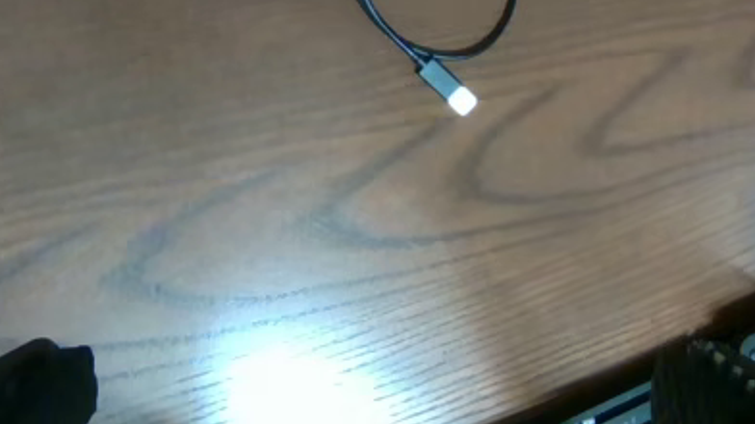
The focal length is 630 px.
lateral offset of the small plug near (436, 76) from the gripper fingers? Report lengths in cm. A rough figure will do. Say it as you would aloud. Right by four centimetres
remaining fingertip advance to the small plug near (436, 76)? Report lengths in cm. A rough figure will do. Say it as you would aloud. Thirty centimetres
